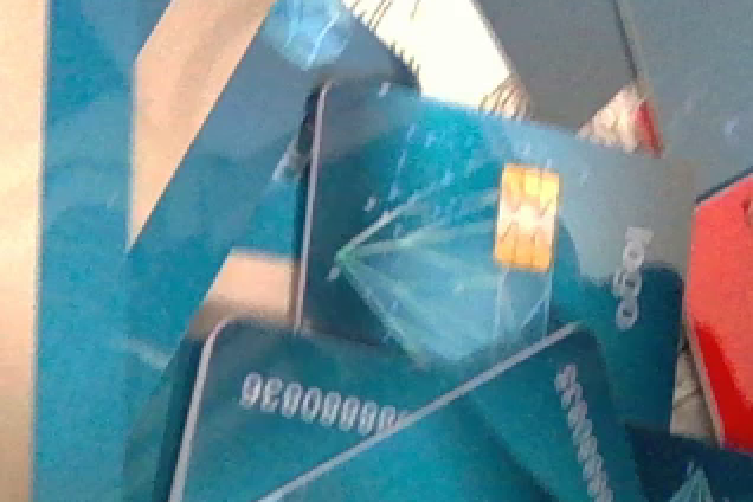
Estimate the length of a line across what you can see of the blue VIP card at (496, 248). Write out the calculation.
True span ≈ 2.9 cm
Opposite edges: (465, 367), (530, 125)
Apparent span = √((530 − 465)² + (367 − 125)²) = 251 px
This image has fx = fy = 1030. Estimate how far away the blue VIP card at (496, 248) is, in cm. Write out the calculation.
Depth = focal length × true span ÷ apparent span = 1030 × 2.9 ÷ 251 = 11.9 cm
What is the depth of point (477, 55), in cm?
11.6
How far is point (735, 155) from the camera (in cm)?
13.5
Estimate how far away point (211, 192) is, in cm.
9.9
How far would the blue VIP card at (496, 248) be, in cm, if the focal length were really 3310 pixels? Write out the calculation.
Depth = focal length × true span ÷ apparent span = 3310 × 2.9 ÷ 251 = 38.2 cm
